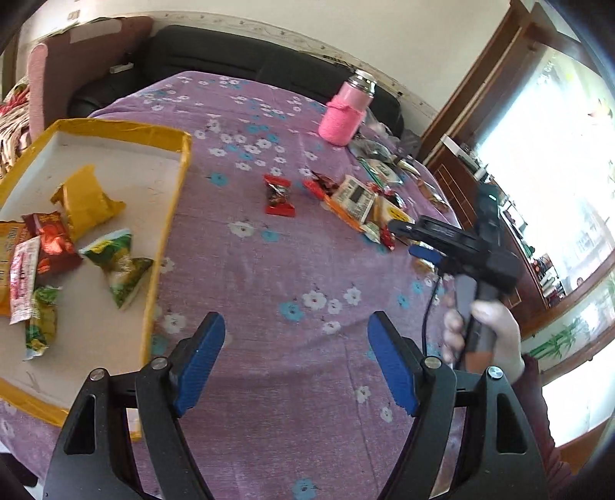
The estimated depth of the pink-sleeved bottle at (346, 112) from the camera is 42.7 cm.
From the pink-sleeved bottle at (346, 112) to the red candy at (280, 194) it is 28.7 cm.
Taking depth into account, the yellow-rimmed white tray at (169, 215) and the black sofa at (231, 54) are 148.3 cm apart.
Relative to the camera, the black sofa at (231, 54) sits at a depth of 103.0 cm.
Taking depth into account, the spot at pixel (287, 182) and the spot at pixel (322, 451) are 31.3 cm apart.
